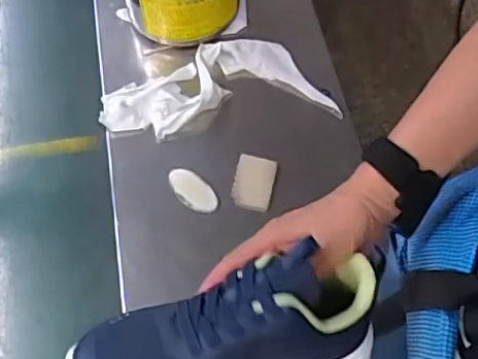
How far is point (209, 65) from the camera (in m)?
0.648
